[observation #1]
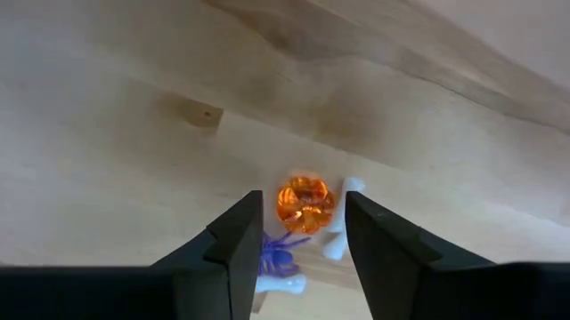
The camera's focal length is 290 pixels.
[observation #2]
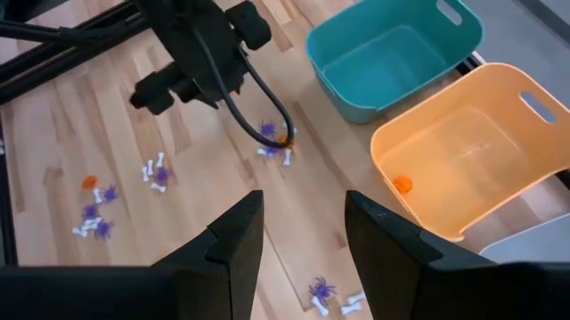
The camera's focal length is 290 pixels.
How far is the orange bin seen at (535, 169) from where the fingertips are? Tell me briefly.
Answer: approx 38.3 cm
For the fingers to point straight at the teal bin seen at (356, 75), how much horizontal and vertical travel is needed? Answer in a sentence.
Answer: Adjust 10.3 cm right and 1.9 cm up.
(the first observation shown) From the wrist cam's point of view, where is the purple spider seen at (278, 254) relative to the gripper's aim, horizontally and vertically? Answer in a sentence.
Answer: I'd say 1.2 cm left and 2.9 cm down.
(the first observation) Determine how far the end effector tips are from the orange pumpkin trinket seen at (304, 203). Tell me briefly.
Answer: Something like 0.9 cm.
